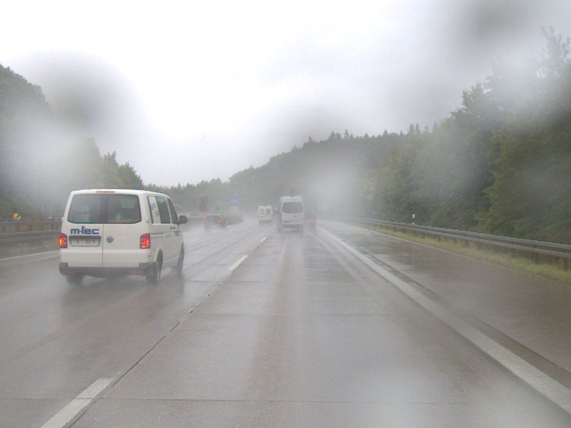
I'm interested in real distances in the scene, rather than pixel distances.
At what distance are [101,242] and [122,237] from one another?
39 cm

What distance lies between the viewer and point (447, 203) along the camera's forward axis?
167 feet

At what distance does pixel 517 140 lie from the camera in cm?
3444

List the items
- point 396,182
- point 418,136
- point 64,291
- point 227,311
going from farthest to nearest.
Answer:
point 396,182, point 418,136, point 64,291, point 227,311

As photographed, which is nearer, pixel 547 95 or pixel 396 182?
pixel 547 95

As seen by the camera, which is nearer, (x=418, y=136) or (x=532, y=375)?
(x=532, y=375)

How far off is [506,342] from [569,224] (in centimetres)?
2160

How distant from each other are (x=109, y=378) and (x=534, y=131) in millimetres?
24399

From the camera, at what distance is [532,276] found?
18051mm

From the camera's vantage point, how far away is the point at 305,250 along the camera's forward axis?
70312 millimetres

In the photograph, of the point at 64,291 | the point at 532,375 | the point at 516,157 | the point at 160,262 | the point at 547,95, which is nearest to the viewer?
the point at 532,375

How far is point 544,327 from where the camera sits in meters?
9.26

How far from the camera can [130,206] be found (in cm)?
1295

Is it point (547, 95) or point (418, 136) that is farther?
point (418, 136)

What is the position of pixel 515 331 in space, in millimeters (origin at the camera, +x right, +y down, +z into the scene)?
(2931, 1432, 9003)

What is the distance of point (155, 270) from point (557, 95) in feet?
67.9

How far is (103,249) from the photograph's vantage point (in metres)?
12.8

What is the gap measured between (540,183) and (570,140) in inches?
107

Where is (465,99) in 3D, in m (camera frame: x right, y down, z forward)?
(11.34, -6.90, 44.60)

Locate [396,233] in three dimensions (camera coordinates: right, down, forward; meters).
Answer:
(6.64, 1.13, 42.66)

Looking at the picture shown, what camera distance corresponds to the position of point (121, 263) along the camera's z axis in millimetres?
12847

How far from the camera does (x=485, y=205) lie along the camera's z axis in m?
44.0

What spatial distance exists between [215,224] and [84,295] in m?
47.5
